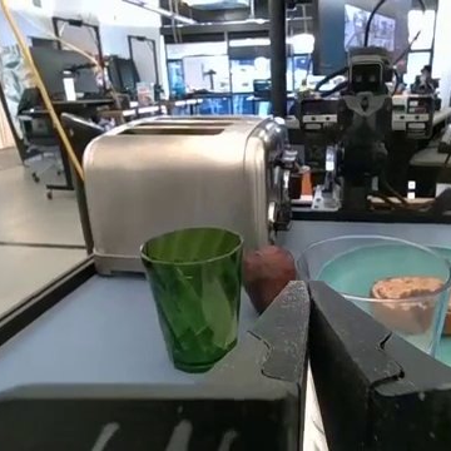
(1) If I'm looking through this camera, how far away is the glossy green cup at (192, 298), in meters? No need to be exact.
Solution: 0.35 m
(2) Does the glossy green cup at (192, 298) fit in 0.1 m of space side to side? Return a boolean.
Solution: True
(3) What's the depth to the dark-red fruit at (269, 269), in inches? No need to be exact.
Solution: 17 in
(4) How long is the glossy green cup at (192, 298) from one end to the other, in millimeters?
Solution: 134 mm
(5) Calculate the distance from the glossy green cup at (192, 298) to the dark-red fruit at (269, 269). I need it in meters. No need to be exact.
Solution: 0.11 m
